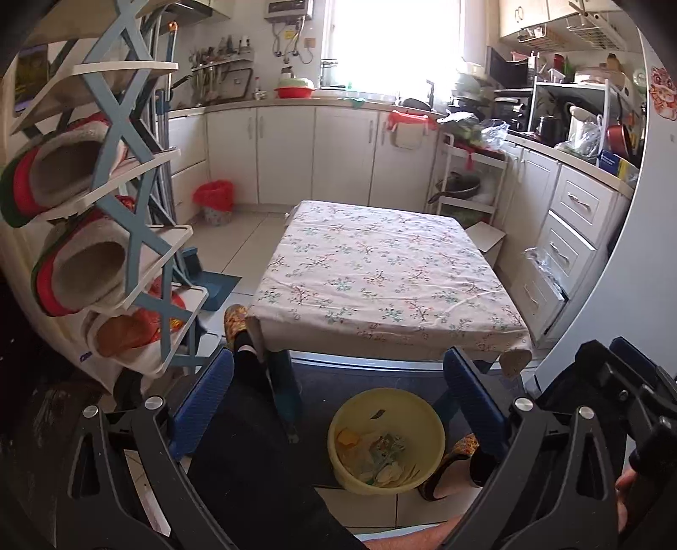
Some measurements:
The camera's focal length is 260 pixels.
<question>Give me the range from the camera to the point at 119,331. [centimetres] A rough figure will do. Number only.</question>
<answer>37</answer>
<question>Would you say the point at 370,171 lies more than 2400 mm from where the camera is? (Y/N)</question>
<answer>N</answer>
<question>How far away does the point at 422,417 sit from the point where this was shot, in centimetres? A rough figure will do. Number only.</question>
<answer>46</answer>
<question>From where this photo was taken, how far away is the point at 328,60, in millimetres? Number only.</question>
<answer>1494</answer>
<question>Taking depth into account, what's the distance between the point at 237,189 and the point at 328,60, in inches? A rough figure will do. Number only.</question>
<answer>49</answer>
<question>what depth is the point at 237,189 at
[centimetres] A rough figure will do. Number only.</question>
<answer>161</answer>
